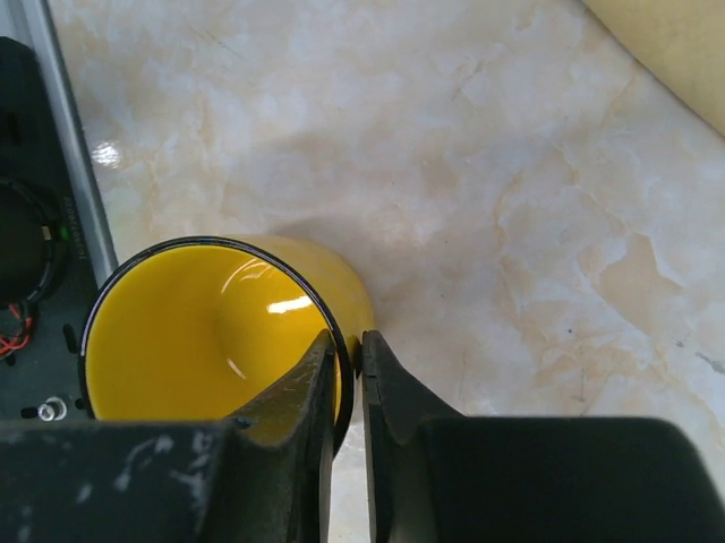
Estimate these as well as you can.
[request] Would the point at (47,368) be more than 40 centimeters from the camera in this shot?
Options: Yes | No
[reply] No
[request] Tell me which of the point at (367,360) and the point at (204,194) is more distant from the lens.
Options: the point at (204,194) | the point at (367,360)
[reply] the point at (204,194)
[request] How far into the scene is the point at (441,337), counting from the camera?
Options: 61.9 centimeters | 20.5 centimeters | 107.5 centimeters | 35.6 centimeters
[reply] 20.5 centimeters
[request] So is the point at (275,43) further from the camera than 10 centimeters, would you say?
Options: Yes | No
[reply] Yes
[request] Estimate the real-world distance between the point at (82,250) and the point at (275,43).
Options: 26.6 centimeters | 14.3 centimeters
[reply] 14.3 centimeters
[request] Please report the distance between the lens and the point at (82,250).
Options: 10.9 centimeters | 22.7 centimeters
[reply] 22.7 centimeters
